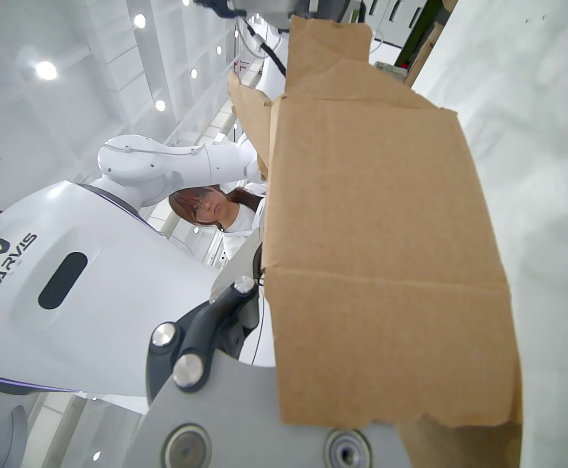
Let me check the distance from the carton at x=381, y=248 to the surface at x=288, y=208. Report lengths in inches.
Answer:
Straight line: 1.2 inches.
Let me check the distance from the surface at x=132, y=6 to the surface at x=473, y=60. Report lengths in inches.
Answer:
Straight line: 212.4 inches.
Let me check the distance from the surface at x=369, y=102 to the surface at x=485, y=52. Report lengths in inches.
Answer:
Straight line: 12.6 inches.
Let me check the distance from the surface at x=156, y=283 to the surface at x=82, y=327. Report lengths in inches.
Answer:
Straight line: 3.6 inches.
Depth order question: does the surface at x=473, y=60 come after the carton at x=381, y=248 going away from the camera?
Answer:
yep
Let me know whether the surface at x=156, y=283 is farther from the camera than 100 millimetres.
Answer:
yep
